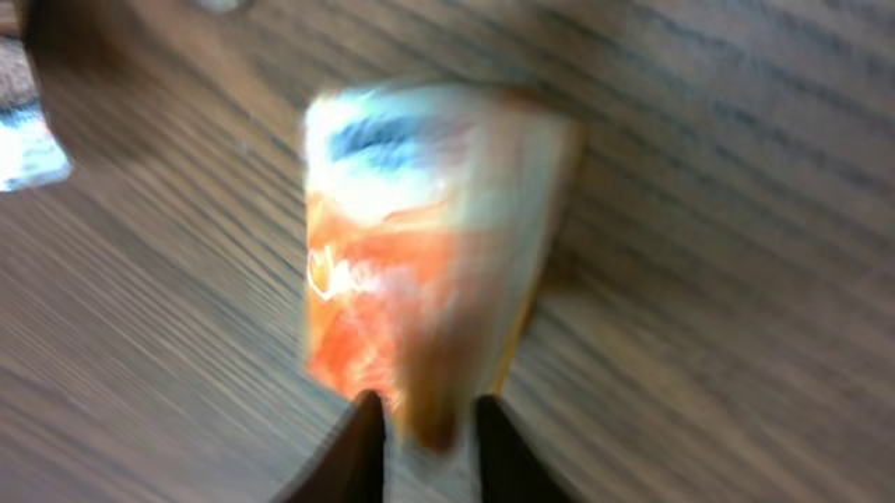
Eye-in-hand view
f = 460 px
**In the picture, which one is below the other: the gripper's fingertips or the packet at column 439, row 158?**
The gripper's fingertips.

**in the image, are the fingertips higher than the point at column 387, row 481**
Yes.

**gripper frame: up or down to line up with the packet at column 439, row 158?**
Up.

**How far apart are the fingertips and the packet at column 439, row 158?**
5.4 centimeters.

